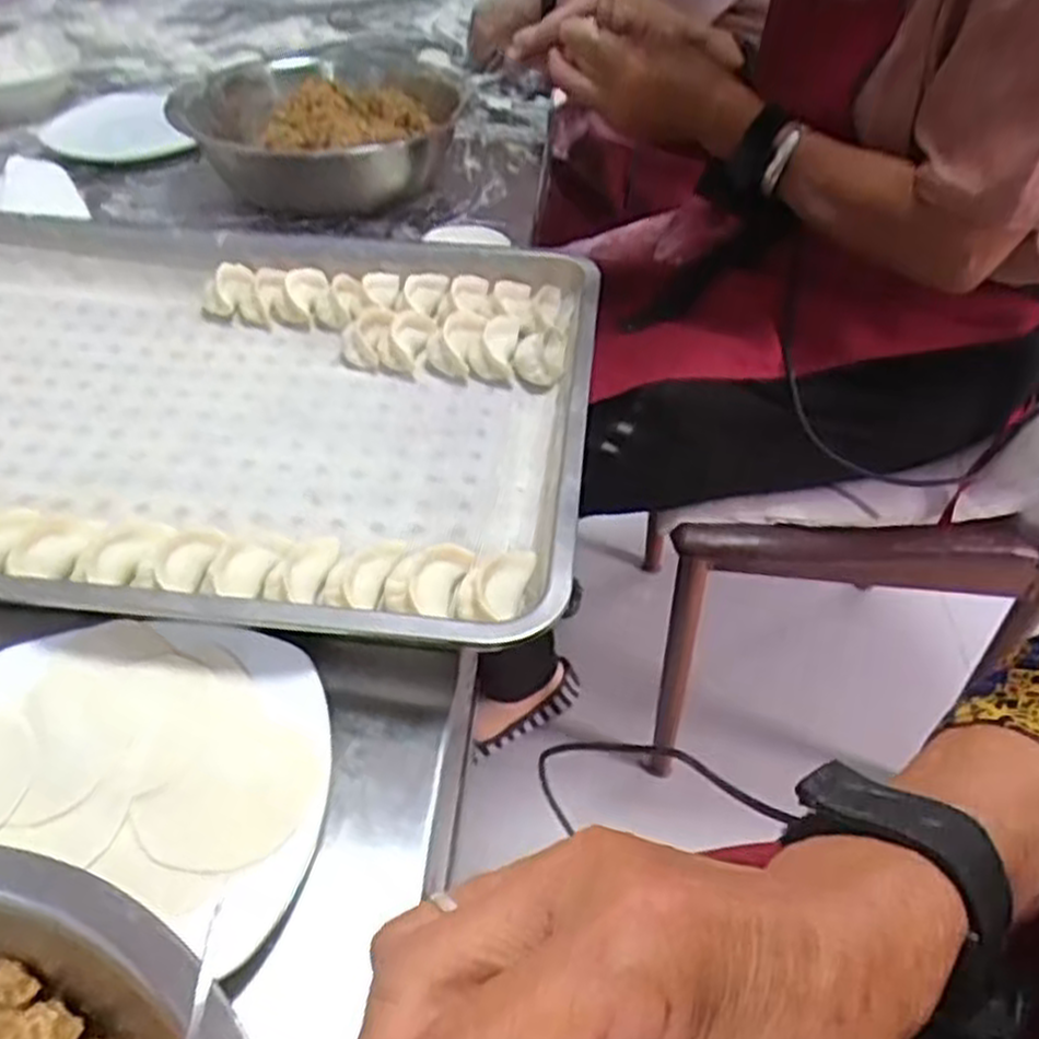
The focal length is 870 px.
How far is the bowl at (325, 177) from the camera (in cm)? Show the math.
Opposite edges: (164, 111), (462, 111)
True span ≈ 29.1 cm
Apparent span = 462 − 164 = 298 px
Depth = focal length × true span ÷ apparent span = 870 × 29.1 ÷ 298 = 85.0 cm
